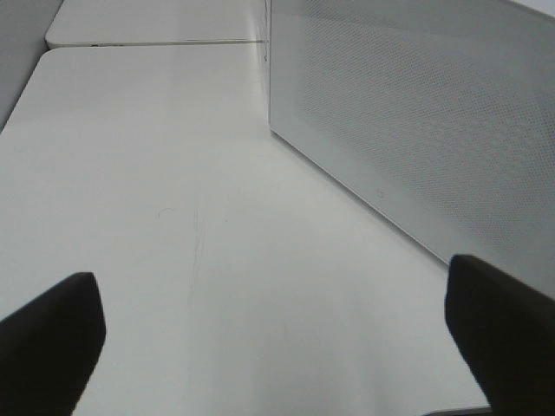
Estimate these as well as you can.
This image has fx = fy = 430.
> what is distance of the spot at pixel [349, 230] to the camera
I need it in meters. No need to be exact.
0.46
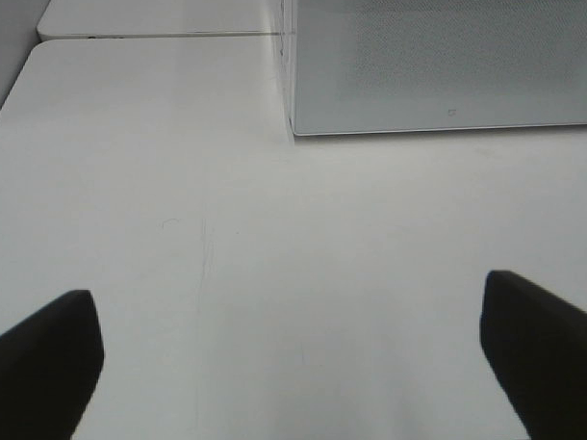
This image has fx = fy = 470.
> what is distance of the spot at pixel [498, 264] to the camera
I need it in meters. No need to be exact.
0.45
